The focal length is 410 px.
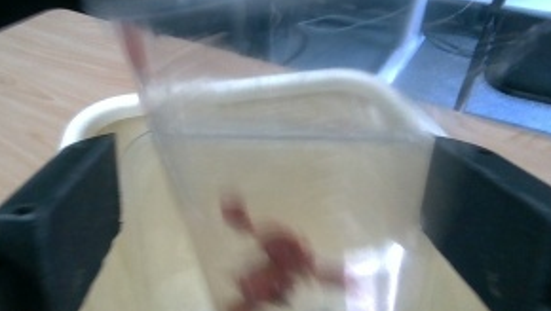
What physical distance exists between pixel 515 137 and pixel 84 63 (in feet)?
1.623

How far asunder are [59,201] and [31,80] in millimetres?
498

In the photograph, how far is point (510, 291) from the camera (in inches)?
3.04

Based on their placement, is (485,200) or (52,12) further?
(52,12)

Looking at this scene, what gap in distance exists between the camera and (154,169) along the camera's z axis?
0.719 feet

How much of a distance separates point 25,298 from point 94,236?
1.9 cm

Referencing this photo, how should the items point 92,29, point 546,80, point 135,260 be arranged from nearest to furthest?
point 135,260 < point 92,29 < point 546,80

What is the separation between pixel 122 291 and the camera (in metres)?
0.217

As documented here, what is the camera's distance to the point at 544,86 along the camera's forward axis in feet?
2.686

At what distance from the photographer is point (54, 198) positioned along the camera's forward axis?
67 millimetres

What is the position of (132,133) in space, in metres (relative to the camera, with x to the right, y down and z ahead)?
(-0.070, -0.011, 0.195)

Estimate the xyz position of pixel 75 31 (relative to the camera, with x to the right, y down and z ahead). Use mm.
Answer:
(-302, -188, 587)

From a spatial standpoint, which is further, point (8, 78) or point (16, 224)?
point (8, 78)

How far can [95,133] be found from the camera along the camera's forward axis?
18.0 cm

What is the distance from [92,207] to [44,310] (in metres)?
0.022

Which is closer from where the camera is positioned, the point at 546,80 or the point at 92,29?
the point at 92,29

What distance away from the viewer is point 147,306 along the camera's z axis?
24.6 centimetres

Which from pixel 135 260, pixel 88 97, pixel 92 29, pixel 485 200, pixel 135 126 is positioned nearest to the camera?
pixel 485 200

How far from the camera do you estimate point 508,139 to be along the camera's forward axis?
16.19 inches

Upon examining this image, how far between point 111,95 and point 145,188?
0.902ft

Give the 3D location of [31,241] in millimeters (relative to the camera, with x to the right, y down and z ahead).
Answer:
(-39, 14, 62)

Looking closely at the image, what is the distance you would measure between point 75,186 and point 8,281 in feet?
0.063

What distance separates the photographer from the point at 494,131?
419 millimetres
